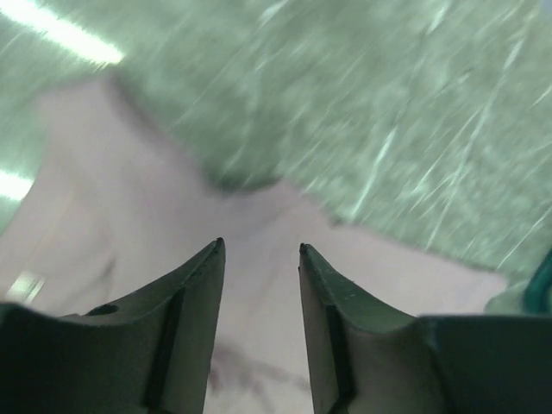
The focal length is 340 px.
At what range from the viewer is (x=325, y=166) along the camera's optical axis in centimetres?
27.7

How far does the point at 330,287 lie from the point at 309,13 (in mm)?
209

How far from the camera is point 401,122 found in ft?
0.954

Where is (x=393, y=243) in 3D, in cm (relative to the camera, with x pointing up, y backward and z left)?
(-3.4, -33.6, -11.9)

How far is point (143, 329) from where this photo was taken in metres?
0.060

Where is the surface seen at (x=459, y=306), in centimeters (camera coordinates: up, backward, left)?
(-12.1, -41.6, -22.9)

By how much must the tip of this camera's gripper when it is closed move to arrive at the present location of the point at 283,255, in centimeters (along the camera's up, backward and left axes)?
(-2.2, -14.2, -1.3)

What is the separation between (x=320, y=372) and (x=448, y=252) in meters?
0.339

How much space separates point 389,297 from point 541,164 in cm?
23.4

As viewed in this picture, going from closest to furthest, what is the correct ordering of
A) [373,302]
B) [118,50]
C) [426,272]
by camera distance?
1. [373,302]
2. [118,50]
3. [426,272]

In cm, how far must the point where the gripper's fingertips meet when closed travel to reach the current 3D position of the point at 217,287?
2.6

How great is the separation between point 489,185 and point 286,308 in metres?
0.254

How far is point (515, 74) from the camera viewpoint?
32.1cm

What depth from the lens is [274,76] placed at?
237mm

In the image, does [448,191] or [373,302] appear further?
[448,191]

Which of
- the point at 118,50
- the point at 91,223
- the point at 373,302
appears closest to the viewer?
the point at 373,302

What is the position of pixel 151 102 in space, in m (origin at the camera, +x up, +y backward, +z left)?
(0.068, -0.214, 0.079)

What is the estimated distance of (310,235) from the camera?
0.967 ft

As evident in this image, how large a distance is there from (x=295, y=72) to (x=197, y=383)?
0.210 m

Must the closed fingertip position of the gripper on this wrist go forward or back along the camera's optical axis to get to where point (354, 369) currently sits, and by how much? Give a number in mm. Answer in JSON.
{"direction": "back", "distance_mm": 95}

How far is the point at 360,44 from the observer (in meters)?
0.253

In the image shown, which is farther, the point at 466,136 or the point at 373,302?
the point at 466,136

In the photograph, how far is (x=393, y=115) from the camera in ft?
0.935

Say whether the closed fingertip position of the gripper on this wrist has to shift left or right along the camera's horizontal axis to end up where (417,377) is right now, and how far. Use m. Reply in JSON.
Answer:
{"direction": "right", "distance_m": 0.021}

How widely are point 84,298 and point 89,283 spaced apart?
0.013 metres

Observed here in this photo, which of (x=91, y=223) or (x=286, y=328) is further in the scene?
(x=286, y=328)

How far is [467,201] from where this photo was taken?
35.6 cm
